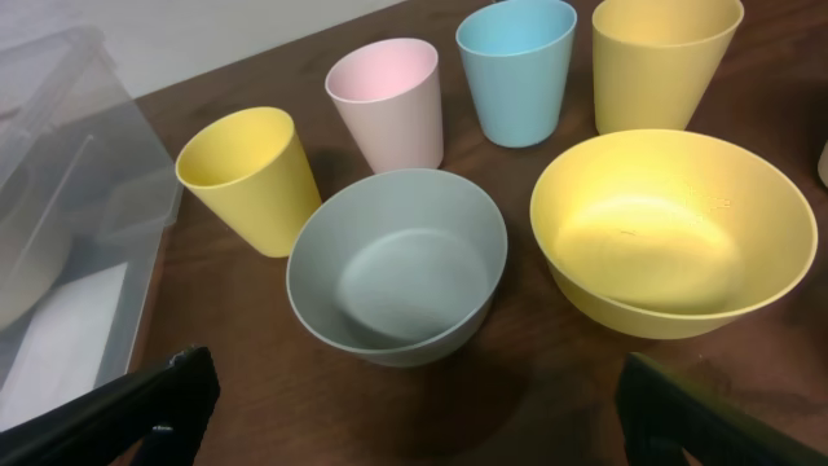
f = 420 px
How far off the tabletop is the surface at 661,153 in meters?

0.034 metres

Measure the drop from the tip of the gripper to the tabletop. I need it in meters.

0.121 metres

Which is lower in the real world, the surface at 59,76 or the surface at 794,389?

the surface at 794,389

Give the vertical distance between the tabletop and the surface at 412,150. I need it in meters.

0.033 metres

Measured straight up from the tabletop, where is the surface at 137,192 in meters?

0.039 metres

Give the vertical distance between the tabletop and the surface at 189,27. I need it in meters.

0.055 metres

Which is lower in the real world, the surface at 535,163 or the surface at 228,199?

the surface at 535,163

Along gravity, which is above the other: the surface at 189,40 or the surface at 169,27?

the surface at 169,27

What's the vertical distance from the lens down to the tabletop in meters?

0.213 metres

